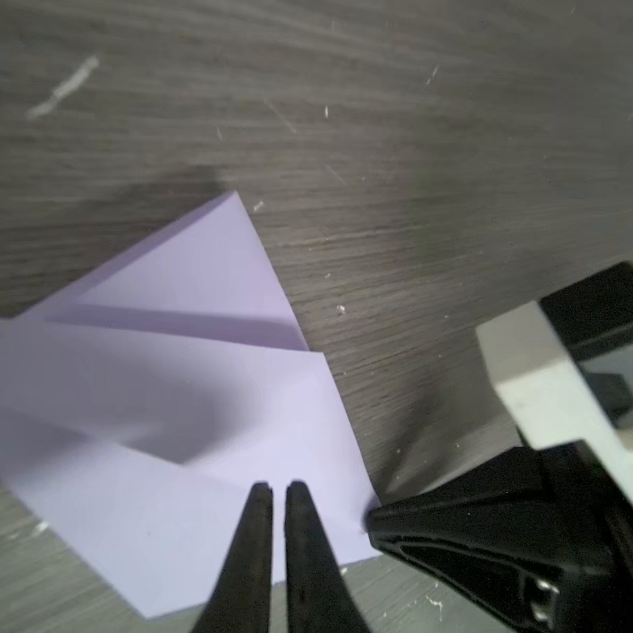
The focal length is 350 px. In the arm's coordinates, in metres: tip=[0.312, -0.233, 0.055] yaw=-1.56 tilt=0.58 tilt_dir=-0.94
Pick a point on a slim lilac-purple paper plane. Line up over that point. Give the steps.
Slim lilac-purple paper plane: at (153, 392)
Spot straight below the gripper: (218, 438)
Gap right in the image ≈ -0.023 m
Gap up in the image ≈ 0.021 m
Image right, in the arm's axes = (cos(yaw), sin(yaw)) = (cos(-1.56), sin(-1.56)) = (0.011, -1.000)
Image up, in the arm's axes = (-sin(yaw), cos(yaw)) = (1.000, 0.011)
Move = gap right × image right + gap up × image up = -0.023 × (0.011, -1.000) + 0.021 × (1.000, 0.011) = (0.021, 0.023) m
Goal = tip + move = (0.312, -0.233) + (0.021, 0.023) = (0.333, -0.210) m
Distance to move = √(0.021² + 0.023²) = 0.031 m
Lined up before the move (within 0.02 m)? 0.031 ≥ 0.02, so no
